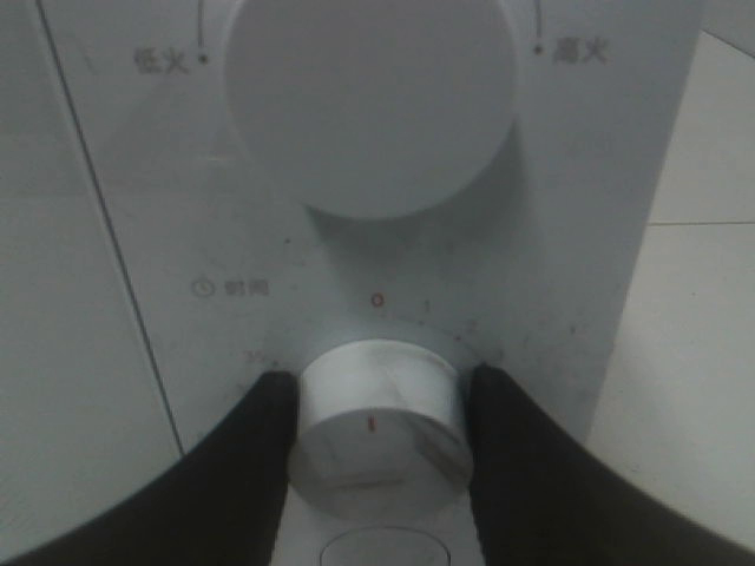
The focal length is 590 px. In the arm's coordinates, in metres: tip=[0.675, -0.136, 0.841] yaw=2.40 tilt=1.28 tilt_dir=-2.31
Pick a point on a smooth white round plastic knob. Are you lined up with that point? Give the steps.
Smooth white round plastic knob: pixel (371, 105)
Going straight down, the gripper lands at: (377, 412)
Error right in the picture ≈ -0.003 m
Error up in the picture ≈ -0.007 m (measured in the arm's xy plane; from this camera angle, the point appears above the landing spot)
Picture right, in the arm's axes = (cos(yaw), sin(yaw)) = (cos(2.40), sin(2.40)) = (-0.737, 0.675)
Picture up, in the arm's axes = (-sin(yaw), cos(yaw)) = (-0.675, -0.737)
Move = error right · picture right + error up · picture up = -0.003 · (-0.737, 0.675) + (-0.007) · (-0.675, -0.737) = (0.007, 0.003) m
Goal = tip + move = (0.675, -0.136) + (0.007, 0.003) = (0.682, -0.133) m
Distance to move = √(0.007² + 0.003²) = 0.008 m
Lined up (within 0.02 m)? 0.008 < 0.02, so yes
